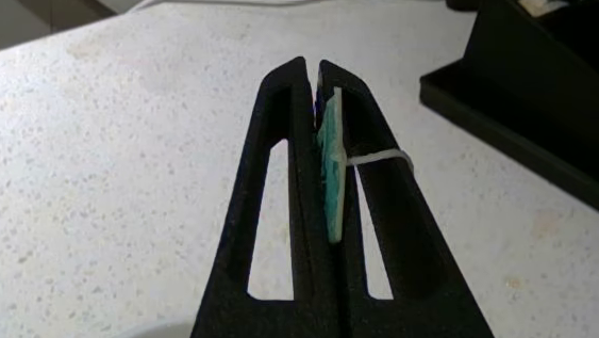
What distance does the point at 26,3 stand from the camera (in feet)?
2.60

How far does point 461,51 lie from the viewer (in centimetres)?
57.2

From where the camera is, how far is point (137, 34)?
0.52 metres

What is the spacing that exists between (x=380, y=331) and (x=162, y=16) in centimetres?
49.9

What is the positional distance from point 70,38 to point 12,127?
0.11 m

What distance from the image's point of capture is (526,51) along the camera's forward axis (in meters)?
0.45

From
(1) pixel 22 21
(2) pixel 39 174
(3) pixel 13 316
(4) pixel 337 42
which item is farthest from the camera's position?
(1) pixel 22 21

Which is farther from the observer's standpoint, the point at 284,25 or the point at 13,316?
the point at 284,25

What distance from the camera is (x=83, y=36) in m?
0.50

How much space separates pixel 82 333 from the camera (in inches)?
12.19

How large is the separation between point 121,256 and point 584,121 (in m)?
0.29

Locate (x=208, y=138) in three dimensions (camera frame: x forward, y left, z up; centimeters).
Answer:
(43.3, 5.8, 2.0)

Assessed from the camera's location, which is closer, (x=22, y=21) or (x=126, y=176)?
(x=126, y=176)

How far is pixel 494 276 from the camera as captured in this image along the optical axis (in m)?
0.38

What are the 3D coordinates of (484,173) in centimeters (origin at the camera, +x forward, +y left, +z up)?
(44.7, -11.6, -0.2)

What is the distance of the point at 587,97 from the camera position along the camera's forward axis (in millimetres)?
428

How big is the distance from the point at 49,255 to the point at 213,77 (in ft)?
0.63

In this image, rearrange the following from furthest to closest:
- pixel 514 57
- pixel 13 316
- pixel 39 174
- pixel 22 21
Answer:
pixel 22 21, pixel 514 57, pixel 39 174, pixel 13 316

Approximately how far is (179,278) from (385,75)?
25.2 cm

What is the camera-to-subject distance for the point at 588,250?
1.336 ft

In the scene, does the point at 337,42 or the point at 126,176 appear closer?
the point at 126,176

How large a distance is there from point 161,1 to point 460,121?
263 mm

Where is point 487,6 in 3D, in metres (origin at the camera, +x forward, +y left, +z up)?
(0.454, -0.122, 0.106)
